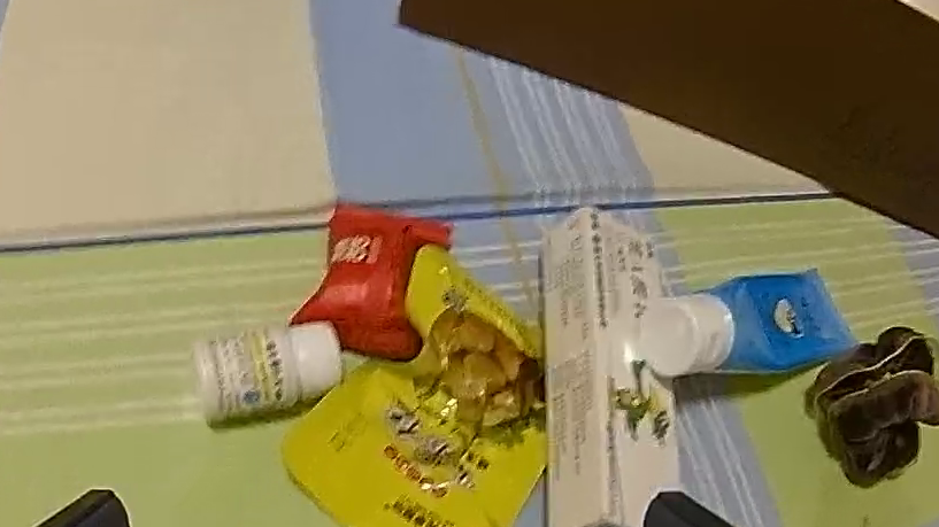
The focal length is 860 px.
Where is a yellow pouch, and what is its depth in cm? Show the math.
Position in the image: (424, 454)
Opposite edges: (363, 366), (532, 487)
Size in pixels = √((532 − 363)² + (487 − 366)²) = 208 px
Actual size ≈ 7.3 cm
Depth = focal length × actual size ÷ size in pixels = 860 × 7.3 ÷ 208 = 30.2 cm
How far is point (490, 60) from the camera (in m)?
0.401
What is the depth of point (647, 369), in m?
0.297
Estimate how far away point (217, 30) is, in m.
0.378
